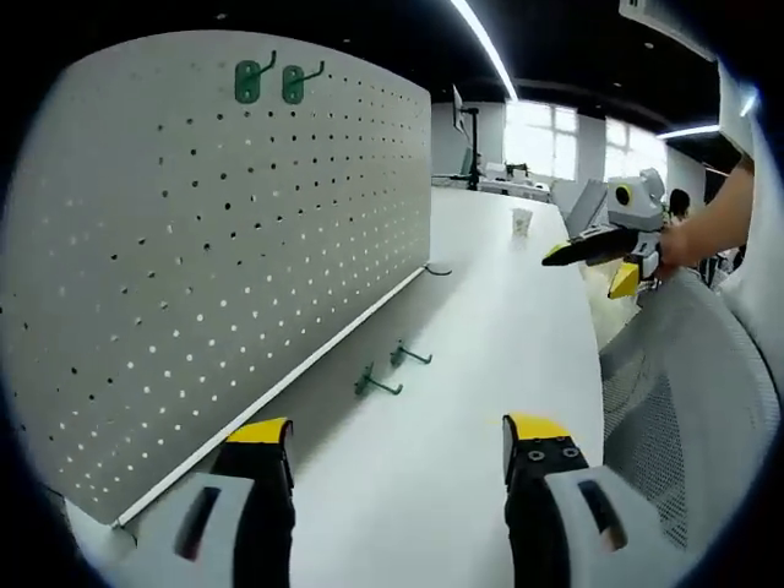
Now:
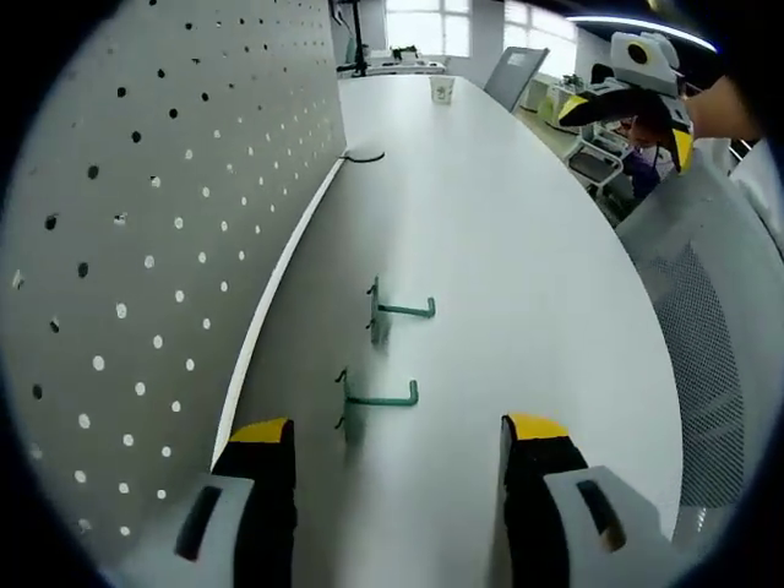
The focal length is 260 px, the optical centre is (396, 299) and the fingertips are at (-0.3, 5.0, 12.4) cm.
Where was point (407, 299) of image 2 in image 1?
[419, 352]
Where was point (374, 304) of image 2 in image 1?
[399, 346]
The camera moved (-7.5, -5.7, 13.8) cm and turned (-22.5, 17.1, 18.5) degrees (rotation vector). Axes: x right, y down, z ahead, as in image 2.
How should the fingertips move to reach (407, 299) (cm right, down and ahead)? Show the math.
Same point in image 1: (419, 352)
Lens distortion: small
Without the rotation = (419, 352) rotated by (22.5, -17.1, -18.5) degrees = (340, 252)
Shift in x = 340 - 407 = -67 px
Pixels from centre = 340 - 396 = -56 px
Depth = (focal length * move right - pixels from centre * move ahead) / shift = (260 * (-7.5) - (-56) * 13.8) / (-67) = (-1950 - (-772.8)) / (-67) = -1177.2 / (-67) = 17.6 cm
Right of the camera = (x - centre x) * depth / focal length = (407 - 396) * 17.6 / 260 = 0.7 cm
Down from the camera = (y - centre y) * depth / focal length = (299 - 299) * 17.6 / 260 = 0.0 cm
From the fingertips = (right, down, depth) - fingertips = (0.7, 0.0, 17.6) - (-0.3, 5.0, 12.4) = (1.0, -5.0, 5.2) cm
Between the fingers? no
